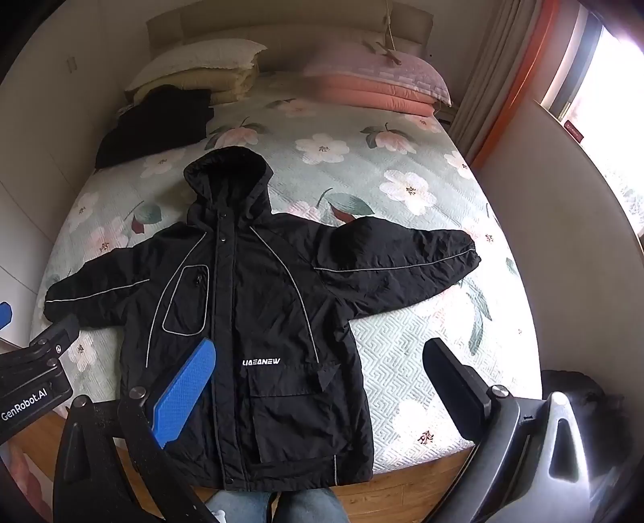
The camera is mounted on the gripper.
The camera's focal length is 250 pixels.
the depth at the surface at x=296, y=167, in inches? 29.4 inches or so.
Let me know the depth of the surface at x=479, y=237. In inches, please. The surface at x=479, y=237 sits about 26.8 inches away.
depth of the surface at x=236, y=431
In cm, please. Roughly 38.2 centimeters from the viewpoint.
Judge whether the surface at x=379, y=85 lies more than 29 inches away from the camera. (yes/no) yes
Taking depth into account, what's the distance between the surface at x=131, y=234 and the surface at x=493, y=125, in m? Somewhere around 2.005 meters.
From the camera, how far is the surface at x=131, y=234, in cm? Roughly 57.8 centimeters from the viewpoint.
